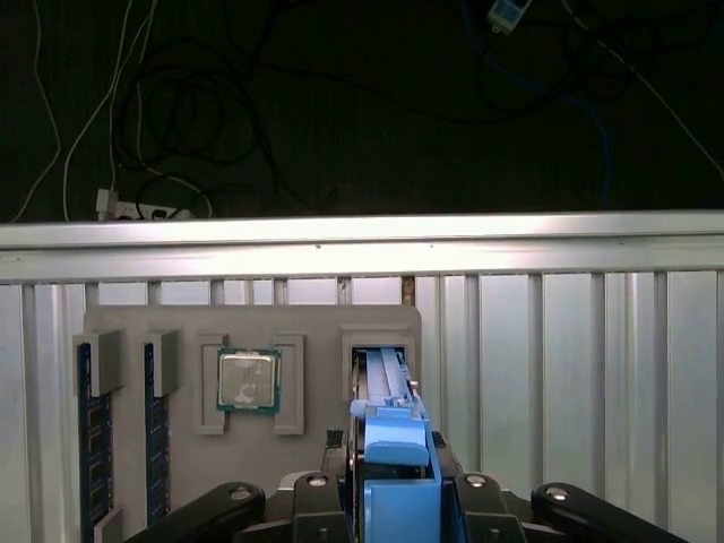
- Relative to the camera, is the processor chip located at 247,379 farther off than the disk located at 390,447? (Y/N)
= Y
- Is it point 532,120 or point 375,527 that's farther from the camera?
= point 532,120
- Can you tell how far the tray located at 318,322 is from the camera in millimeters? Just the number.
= 276
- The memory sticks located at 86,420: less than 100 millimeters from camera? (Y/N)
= N
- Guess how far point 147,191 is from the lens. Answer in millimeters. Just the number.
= 1122
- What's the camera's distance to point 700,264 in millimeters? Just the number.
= 282
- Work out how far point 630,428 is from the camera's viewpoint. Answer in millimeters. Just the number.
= 285
